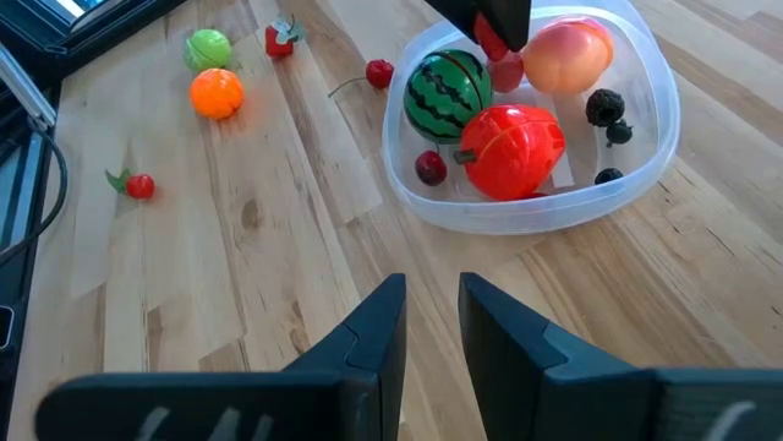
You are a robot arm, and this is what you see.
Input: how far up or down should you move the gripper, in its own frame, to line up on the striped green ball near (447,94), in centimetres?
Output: 4.3 cm up
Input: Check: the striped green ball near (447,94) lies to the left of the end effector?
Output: no
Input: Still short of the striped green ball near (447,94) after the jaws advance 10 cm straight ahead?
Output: yes
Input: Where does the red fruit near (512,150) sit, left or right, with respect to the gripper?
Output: right
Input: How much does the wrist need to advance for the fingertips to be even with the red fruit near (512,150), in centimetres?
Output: 15.0 cm
